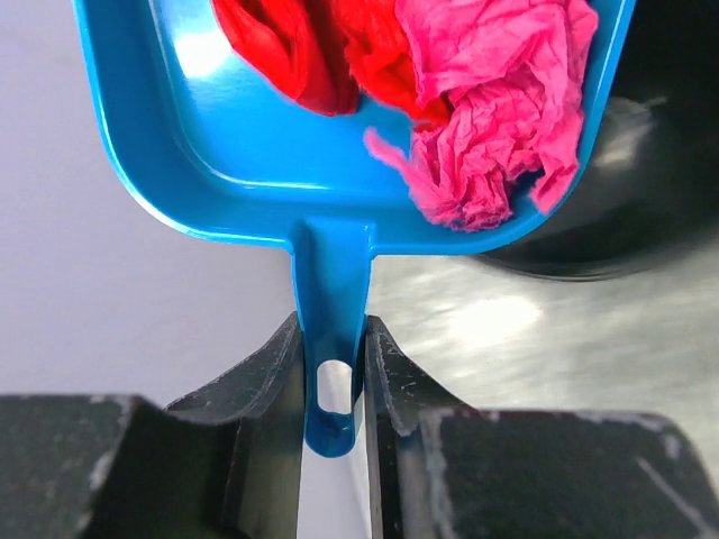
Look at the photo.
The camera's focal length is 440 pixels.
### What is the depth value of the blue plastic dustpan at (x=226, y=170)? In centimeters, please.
Roughly 12.9 centimeters.

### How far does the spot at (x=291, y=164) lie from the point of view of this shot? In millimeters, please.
Roughly 127 millimeters.

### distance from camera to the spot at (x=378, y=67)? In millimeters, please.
Roughly 105 millimeters.

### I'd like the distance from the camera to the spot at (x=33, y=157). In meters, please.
Roughly 0.342 meters.

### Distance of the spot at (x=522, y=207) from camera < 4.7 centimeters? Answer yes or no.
No.

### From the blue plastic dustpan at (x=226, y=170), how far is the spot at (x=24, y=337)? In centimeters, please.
Roughly 25.7 centimeters.

